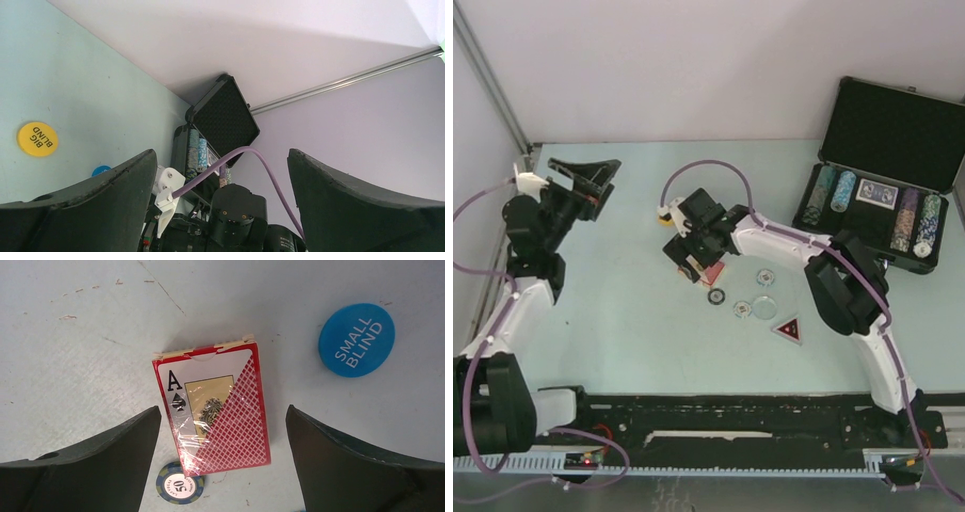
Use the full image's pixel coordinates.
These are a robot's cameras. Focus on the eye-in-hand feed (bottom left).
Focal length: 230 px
With respect to the TCP, which is closer, the red card deck located at x=210, y=402 or the blue SMALL BLIND disc located at x=356, y=338? Answer: The red card deck
